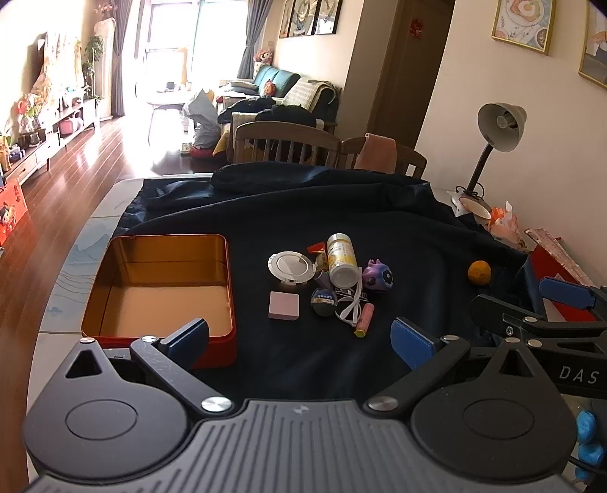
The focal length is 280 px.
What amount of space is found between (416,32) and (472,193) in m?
2.00

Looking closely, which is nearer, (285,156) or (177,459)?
(177,459)

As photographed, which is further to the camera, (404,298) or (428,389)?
(404,298)

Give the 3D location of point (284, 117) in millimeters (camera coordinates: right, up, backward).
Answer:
(-107, 971, -1873)

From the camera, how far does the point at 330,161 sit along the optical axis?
46.99 inches

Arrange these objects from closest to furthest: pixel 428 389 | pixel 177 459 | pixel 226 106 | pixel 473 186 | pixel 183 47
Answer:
pixel 177 459 < pixel 428 389 < pixel 473 186 < pixel 226 106 < pixel 183 47

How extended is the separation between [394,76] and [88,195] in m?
2.79

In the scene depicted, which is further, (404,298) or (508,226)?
(508,226)

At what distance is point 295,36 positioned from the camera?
9.344ft

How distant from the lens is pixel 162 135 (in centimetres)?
305.8

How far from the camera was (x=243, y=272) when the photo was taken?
44.7 cm

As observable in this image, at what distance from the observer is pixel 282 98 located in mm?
2600

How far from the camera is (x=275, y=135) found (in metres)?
1.13

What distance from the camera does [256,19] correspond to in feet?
11.25

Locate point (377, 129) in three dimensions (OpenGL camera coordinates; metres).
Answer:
(0.694, 1.102, -2.312)

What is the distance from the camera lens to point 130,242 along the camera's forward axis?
37.2cm

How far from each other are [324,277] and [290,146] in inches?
35.55

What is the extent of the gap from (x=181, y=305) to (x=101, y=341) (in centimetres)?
14.3

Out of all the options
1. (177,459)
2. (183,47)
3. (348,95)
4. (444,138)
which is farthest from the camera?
(183,47)

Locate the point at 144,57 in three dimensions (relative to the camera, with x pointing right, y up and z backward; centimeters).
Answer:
(-248.4, 313.0, -324.2)

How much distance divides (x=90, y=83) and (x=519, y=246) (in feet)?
16.32

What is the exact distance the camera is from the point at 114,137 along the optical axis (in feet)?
9.71

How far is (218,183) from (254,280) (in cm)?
28.9
